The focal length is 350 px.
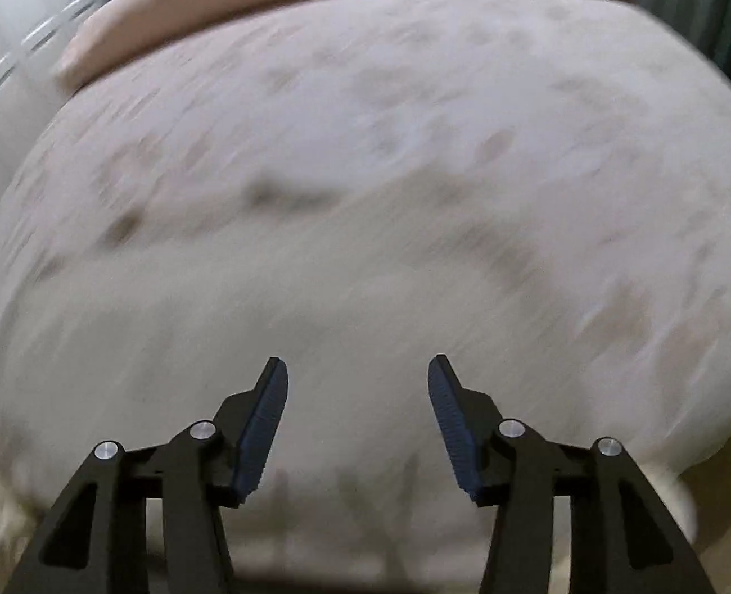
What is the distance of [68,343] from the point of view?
0.237 meters

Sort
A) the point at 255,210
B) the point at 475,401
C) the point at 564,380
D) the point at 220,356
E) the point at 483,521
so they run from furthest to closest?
the point at 255,210 → the point at 220,356 → the point at 564,380 → the point at 483,521 → the point at 475,401

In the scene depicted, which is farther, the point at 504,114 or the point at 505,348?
the point at 504,114

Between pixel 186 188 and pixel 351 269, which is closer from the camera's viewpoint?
pixel 351 269

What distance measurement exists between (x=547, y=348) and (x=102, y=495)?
21.9 centimetres

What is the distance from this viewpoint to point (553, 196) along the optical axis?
0.239 m

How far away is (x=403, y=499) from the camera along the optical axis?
0.166 meters

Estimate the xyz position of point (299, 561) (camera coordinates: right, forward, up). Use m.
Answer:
(-0.037, 0.155, -0.155)

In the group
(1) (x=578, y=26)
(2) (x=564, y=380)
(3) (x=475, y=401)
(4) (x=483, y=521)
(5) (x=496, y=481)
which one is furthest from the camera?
(1) (x=578, y=26)

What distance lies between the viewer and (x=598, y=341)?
0.183 metres

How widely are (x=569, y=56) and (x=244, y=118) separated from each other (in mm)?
467

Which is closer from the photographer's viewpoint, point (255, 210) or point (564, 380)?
point (564, 380)

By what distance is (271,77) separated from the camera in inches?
14.82

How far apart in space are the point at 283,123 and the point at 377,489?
33.7 cm

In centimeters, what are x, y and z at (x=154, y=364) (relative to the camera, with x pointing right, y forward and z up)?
(-15.6, 21.9, -5.3)

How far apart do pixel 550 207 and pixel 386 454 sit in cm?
21.1

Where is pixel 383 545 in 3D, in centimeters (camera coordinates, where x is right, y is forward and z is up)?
(1.1, 15.5, -13.8)

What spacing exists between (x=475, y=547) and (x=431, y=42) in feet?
1.782

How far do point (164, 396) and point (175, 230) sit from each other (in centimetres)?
15.0

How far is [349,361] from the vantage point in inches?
8.10

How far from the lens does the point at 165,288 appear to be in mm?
247

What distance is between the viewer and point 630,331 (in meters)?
0.181

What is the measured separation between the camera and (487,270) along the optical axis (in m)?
0.219
